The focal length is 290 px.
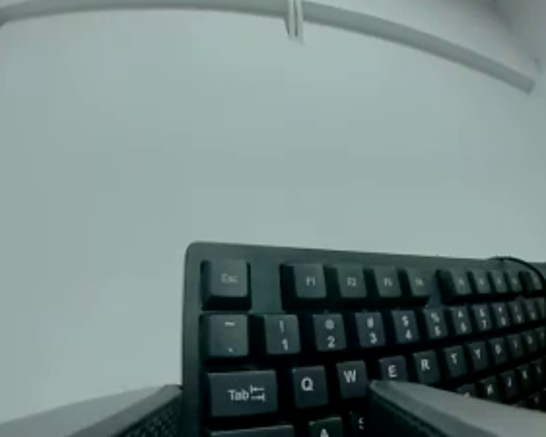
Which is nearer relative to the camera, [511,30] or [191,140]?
[191,140]

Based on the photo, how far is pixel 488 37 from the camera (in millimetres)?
1169

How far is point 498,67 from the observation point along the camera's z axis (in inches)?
41.73

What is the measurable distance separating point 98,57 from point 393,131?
0.839 m

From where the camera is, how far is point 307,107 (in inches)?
29.46

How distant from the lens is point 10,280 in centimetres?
45.1

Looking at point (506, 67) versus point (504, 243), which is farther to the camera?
point (506, 67)

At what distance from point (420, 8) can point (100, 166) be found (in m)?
1.411

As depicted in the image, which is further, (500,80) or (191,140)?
(500,80)

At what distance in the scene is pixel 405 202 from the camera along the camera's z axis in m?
0.690

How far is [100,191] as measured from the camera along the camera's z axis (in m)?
0.555

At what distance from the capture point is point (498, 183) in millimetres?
806

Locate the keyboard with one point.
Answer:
(442, 317)

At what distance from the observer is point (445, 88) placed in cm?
94.2

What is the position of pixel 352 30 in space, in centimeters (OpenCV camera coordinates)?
(28.0, -68.6, 95.6)

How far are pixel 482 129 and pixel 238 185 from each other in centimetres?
90.3

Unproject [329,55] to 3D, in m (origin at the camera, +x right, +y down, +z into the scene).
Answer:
(0.173, -0.518, 0.864)

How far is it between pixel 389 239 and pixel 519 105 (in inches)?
43.52
